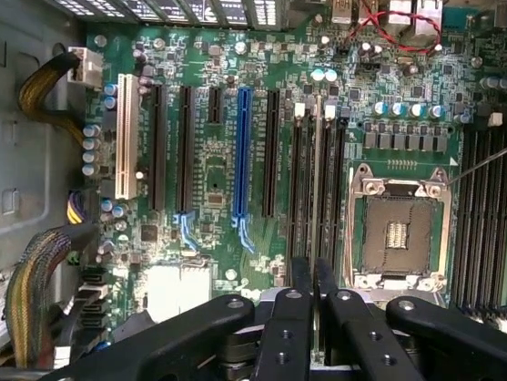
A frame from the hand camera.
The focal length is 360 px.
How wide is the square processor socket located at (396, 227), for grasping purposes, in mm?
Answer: ~49 mm.
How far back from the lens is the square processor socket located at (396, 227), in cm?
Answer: ~26.3 cm.
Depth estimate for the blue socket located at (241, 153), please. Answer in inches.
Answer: ~9.8 in.
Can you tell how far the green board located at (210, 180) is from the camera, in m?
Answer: ~0.260 m.
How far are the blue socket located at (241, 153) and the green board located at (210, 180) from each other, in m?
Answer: ~0.032 m.
